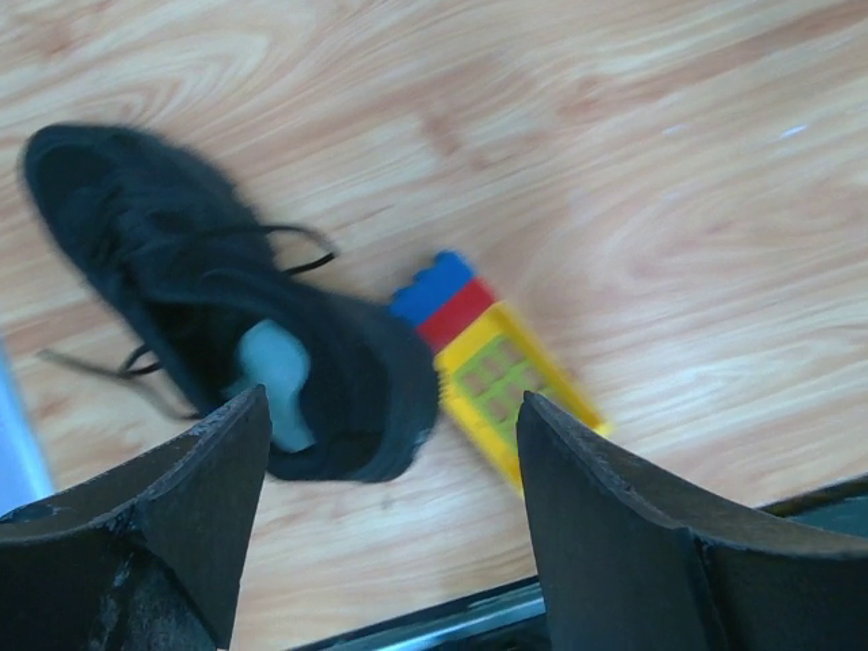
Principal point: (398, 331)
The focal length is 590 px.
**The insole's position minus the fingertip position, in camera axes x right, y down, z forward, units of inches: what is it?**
(-2.1, -0.1, 4.3)

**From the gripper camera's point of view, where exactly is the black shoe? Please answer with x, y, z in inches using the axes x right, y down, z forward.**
(-4.7, -2.0, 11.0)

